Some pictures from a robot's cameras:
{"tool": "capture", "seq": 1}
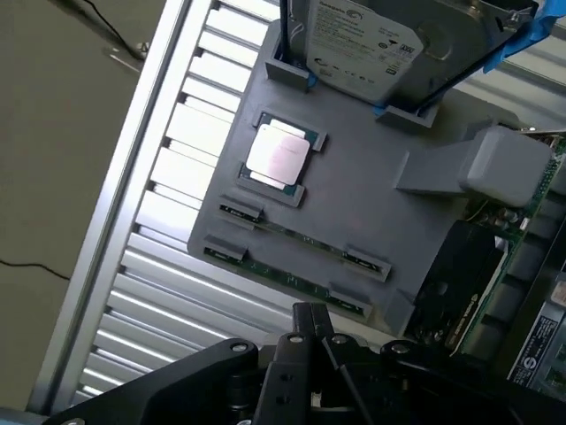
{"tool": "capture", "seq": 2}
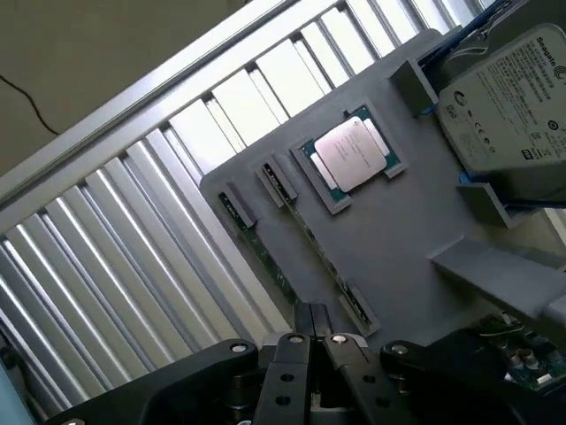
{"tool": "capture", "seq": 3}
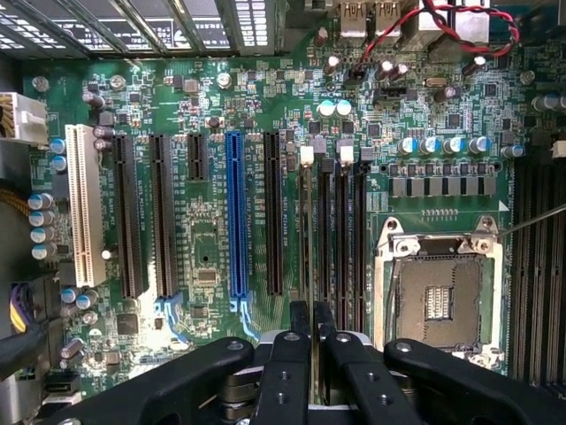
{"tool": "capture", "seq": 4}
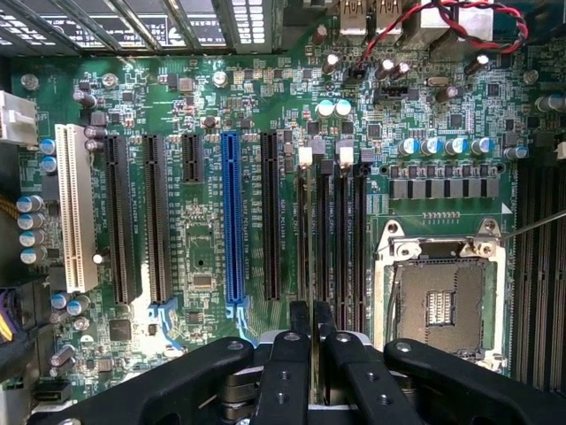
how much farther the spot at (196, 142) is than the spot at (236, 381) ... 8.6 centimetres
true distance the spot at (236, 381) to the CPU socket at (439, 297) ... 14.4 centimetres
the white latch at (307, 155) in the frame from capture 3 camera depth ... 18.0 centimetres
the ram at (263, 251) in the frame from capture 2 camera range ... 25.4 centimetres
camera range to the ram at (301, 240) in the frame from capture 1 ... 28.0 centimetres
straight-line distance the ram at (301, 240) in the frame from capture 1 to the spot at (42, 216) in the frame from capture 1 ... 130.7 centimetres
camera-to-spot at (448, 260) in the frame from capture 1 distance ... 25.0 centimetres
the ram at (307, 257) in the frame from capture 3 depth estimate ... 19.8 centimetres
